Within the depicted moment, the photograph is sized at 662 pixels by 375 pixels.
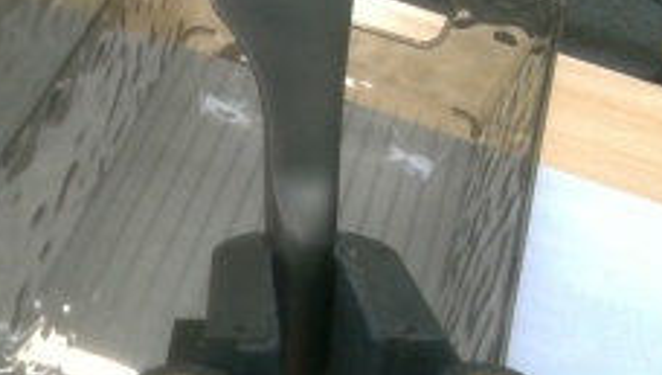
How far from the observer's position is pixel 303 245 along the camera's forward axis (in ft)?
0.311

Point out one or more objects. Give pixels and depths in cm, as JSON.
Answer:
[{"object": "utensil", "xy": [288, 53], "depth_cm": 10.0}]

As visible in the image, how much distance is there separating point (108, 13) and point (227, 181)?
8.6 cm

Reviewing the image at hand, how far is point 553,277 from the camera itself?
0.919 ft

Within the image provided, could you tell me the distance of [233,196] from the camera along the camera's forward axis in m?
0.269

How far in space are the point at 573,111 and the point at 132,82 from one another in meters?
0.224

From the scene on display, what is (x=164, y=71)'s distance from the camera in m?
0.293

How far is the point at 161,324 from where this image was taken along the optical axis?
233mm

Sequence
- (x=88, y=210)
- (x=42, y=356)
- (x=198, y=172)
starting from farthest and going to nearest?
(x=198, y=172), (x=88, y=210), (x=42, y=356)

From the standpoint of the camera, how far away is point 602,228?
29.7 centimetres

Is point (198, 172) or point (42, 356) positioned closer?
point (42, 356)

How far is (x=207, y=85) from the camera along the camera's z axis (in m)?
0.294

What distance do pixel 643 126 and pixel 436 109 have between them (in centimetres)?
11.7

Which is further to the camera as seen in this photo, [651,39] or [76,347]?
[651,39]

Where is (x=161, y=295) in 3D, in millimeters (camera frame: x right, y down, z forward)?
(-67, 42, 239)

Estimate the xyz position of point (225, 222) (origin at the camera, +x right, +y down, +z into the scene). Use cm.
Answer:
(-4.5, 1.5, 26.1)

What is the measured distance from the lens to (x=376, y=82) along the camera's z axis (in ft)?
1.019

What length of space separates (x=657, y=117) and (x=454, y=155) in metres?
0.127
